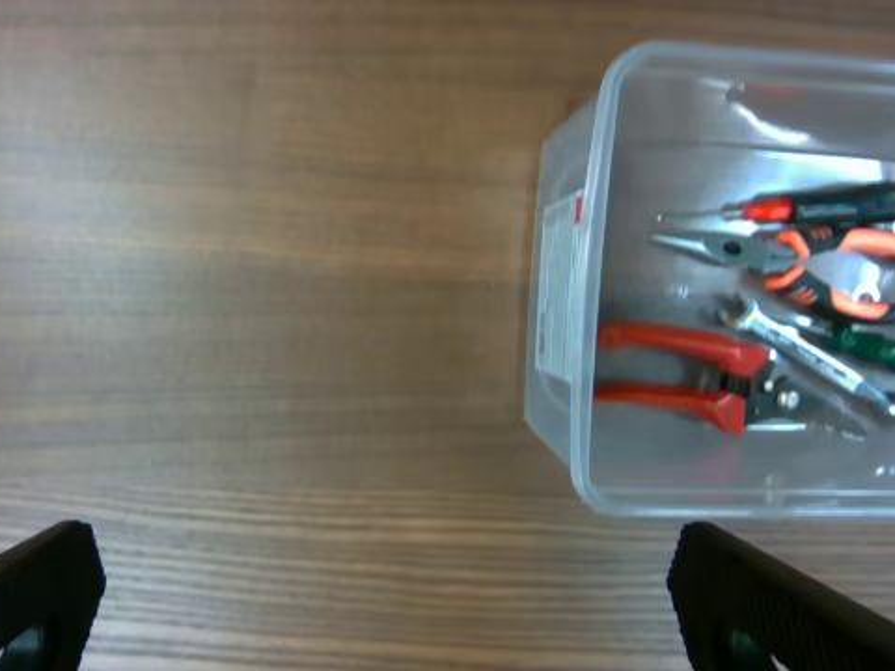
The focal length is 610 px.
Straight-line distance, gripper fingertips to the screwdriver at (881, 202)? Close to 37.9 centimeters.
